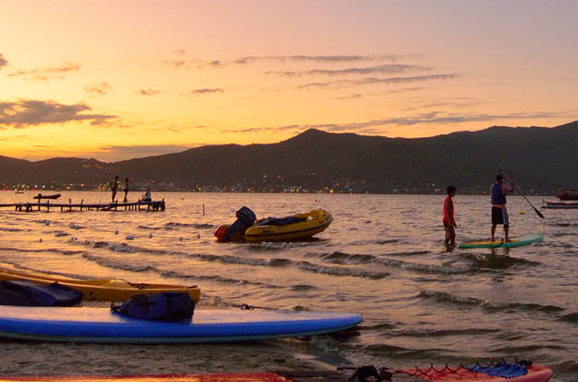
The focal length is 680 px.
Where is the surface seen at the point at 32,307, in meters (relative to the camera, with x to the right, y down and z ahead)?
(-3.01, 1.34, 8.66)

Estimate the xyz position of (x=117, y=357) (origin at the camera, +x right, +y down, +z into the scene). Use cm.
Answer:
(-179, 172, 774)

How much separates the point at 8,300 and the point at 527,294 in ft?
29.4

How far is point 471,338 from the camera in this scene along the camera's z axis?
9.40 meters

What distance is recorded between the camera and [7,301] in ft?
28.8

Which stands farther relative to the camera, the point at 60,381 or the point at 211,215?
the point at 211,215

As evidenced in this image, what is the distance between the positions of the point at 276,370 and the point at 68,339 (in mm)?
2951

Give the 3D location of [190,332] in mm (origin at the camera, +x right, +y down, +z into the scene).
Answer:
(-1117, 1614, 8423)

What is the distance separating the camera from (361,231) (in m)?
34.4

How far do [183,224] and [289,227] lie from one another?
698 inches

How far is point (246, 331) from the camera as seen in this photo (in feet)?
28.0

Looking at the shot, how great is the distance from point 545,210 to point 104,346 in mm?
71798

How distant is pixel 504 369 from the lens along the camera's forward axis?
641 centimetres

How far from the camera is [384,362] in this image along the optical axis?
8.08 meters

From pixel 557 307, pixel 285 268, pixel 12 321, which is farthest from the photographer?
pixel 285 268

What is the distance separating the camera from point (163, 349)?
27.4 ft

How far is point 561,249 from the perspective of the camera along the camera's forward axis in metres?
23.7

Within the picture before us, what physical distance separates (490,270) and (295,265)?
17.2 feet

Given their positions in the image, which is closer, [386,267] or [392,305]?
[392,305]

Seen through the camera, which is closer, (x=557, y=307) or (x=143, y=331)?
(x=143, y=331)

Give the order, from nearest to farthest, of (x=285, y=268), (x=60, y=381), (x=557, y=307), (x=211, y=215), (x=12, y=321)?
(x=60, y=381), (x=12, y=321), (x=557, y=307), (x=285, y=268), (x=211, y=215)

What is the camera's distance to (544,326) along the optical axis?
10.1 metres

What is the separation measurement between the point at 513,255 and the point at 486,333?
12038 mm
